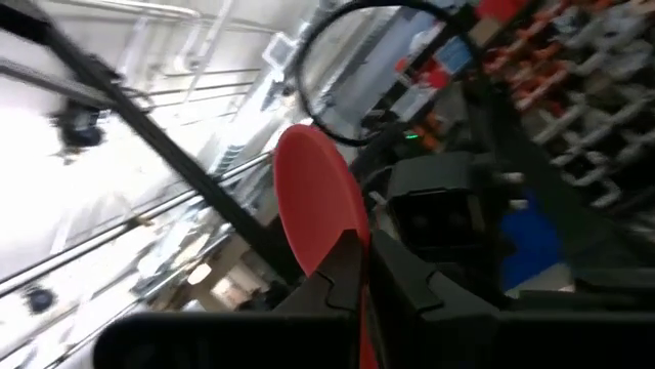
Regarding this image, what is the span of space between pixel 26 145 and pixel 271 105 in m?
2.49

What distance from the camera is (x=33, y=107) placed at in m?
2.16

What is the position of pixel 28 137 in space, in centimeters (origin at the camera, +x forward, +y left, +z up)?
(225.1, 206.7, 33.5)

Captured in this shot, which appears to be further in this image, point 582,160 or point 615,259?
point 582,160

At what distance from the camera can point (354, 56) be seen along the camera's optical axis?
451.4 centimetres

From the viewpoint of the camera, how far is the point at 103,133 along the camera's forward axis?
2590 millimetres

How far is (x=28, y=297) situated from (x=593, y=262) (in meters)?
4.43

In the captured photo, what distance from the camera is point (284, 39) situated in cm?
343.0

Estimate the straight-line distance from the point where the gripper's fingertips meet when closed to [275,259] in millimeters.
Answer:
470

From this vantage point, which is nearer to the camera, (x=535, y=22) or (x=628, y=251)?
(x=628, y=251)

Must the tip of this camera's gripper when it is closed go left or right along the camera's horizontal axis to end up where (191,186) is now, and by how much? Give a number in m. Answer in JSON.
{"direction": "left", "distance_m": 0.242}

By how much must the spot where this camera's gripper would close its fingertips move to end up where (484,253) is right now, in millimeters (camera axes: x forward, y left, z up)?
(75, -77, -19)

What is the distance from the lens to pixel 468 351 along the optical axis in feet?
0.14

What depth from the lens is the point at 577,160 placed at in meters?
1.71

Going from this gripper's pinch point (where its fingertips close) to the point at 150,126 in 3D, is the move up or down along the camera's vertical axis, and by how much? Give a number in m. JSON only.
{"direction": "up", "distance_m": 0.120}

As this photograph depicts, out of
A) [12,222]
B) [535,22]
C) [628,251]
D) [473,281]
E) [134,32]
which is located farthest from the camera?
[12,222]

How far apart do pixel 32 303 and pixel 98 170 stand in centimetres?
165.7

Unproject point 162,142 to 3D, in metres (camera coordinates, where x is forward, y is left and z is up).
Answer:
(0.555, 0.281, 0.074)

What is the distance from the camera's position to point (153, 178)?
3554 mm

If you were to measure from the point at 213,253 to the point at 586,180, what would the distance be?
4333 mm

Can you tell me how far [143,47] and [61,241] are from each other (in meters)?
2.02

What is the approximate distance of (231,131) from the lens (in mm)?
3906

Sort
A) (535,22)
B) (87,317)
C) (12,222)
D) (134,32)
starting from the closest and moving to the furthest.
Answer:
(535,22) < (134,32) < (12,222) < (87,317)

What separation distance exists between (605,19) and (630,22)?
9.3 centimetres

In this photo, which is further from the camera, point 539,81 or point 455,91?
point 539,81

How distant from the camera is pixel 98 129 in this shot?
252.7cm

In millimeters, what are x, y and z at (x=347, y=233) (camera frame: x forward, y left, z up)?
(101, -6, -14)
